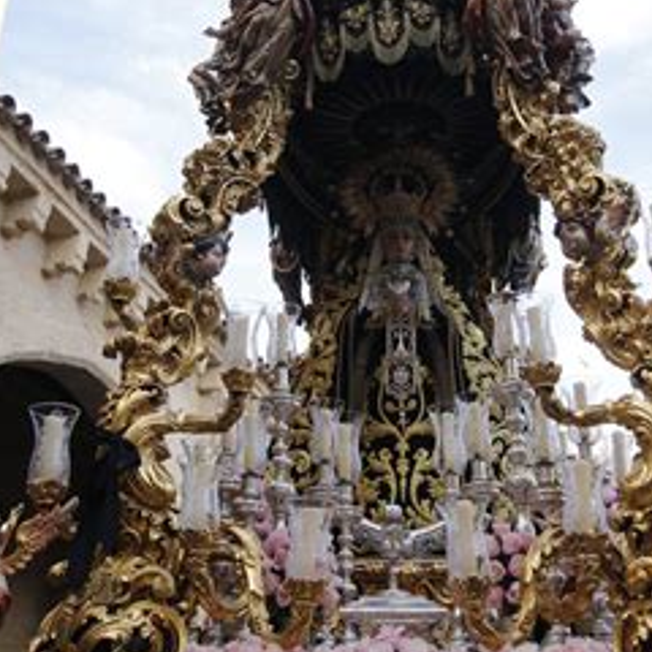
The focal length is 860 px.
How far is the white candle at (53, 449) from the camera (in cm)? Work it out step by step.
Edge pixels: (54, 401), (50, 482)
Real size: about 33.9 cm
Apparent size = sqrt((54 - 50)^2 + (482 - 401)^2) = 81 px
Depth = focal length * real size / apparent size = 860 * 33.9 / 81 = 359.9 cm
